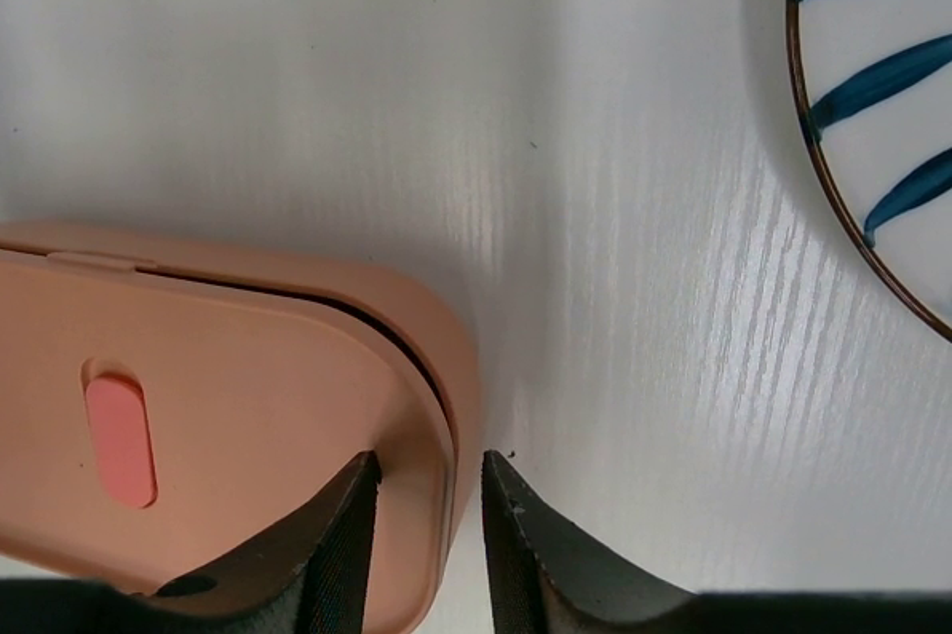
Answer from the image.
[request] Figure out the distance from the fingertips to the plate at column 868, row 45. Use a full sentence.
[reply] The gap from the gripper tips to the plate is around 13.3 cm.
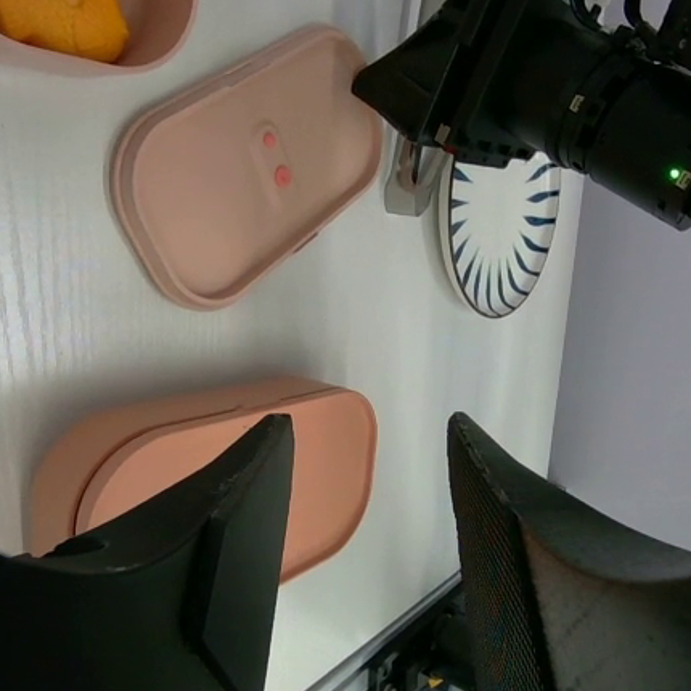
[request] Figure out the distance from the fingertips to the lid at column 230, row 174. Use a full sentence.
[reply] The gap from the gripper tips to the lid at column 230, row 174 is around 21.3 cm.
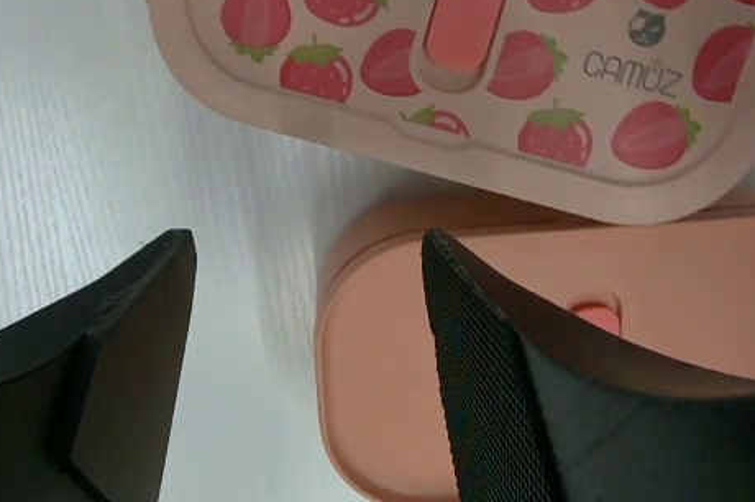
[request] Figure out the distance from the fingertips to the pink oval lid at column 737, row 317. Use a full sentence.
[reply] The gap from the gripper tips to the pink oval lid at column 737, row 317 is around 16.2 cm.
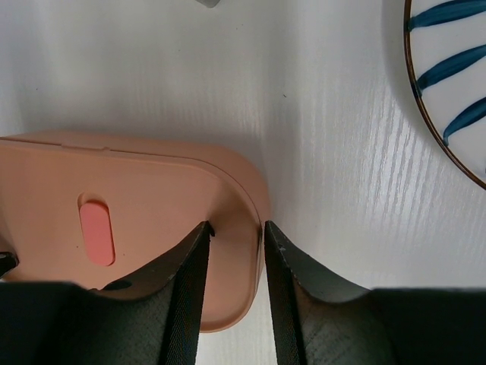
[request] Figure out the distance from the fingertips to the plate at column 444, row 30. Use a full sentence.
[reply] The gap from the gripper tips to the plate is around 13.3 cm.
